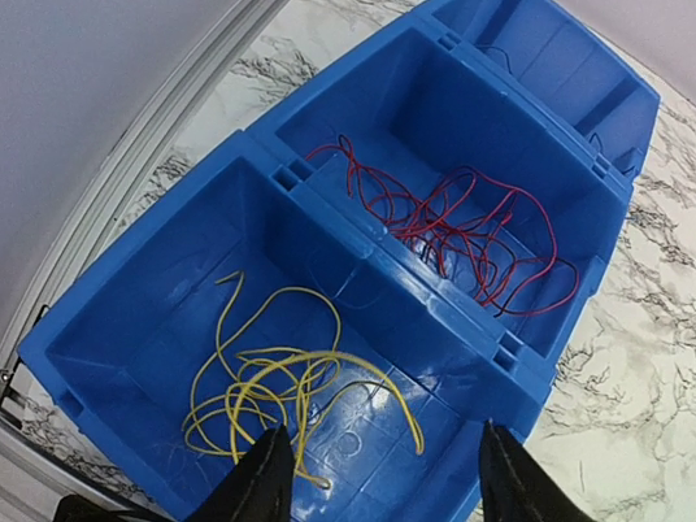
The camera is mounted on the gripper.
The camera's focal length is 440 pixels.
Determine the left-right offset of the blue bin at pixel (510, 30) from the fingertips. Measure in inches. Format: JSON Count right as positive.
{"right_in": 4.9}
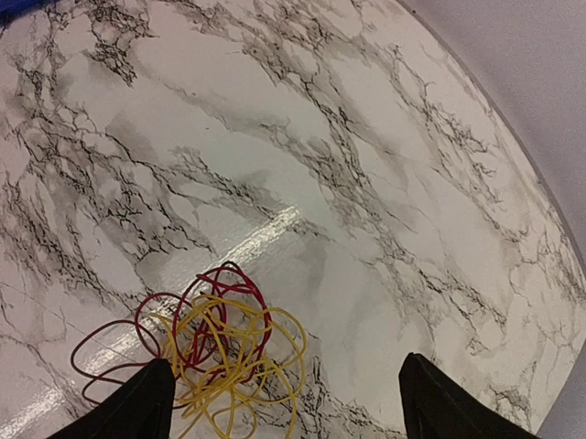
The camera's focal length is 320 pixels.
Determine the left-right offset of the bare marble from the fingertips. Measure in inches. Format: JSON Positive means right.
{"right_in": 0.6}
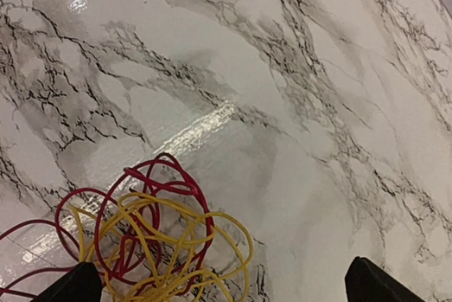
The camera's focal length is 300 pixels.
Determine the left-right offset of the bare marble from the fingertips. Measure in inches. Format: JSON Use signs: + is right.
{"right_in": 1.8}
